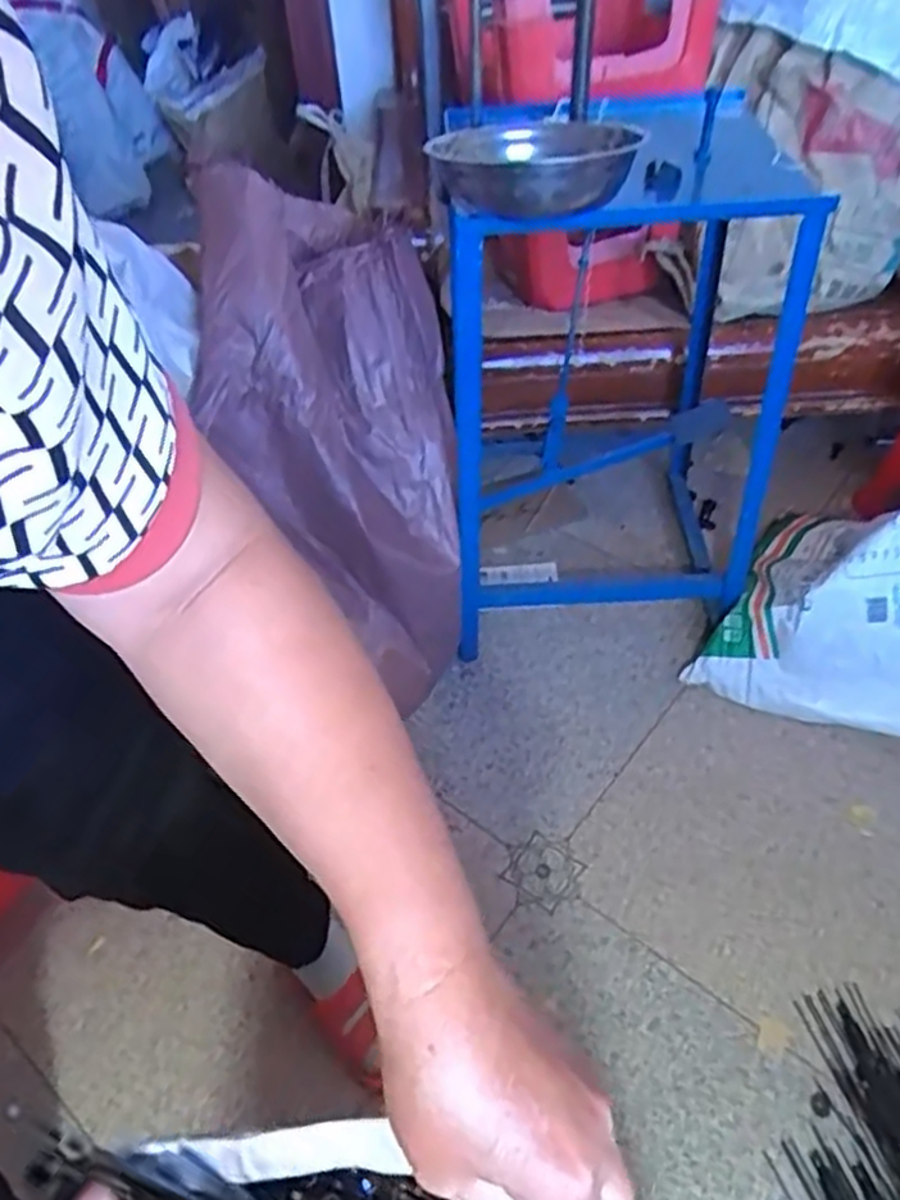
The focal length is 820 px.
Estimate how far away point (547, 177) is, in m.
0.839
